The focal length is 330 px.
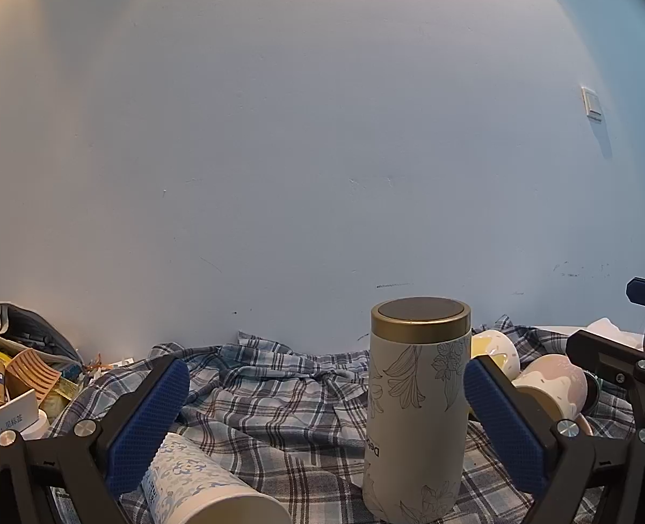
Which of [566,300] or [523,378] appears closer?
[523,378]

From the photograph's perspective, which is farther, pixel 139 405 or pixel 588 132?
pixel 588 132

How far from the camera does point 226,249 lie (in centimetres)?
51.5

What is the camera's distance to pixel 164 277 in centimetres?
50.0

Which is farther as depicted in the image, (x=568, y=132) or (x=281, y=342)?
(x=568, y=132)

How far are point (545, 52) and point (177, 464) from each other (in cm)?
106.3

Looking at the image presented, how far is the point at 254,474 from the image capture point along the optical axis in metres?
0.27

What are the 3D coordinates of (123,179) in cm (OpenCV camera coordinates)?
(-33.2, -13.7, 46.7)

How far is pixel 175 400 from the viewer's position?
97mm

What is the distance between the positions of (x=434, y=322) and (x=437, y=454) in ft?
0.31

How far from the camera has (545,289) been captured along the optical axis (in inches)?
25.49

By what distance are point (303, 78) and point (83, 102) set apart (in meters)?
0.41

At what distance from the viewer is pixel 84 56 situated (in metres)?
0.41

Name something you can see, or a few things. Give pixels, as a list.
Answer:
- plaid cloth (306,415)

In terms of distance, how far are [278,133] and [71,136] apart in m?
0.39

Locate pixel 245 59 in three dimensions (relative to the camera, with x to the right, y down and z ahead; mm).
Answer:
(-133, -346, 479)

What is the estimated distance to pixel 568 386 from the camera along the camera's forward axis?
22.2cm

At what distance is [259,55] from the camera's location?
1.581 feet
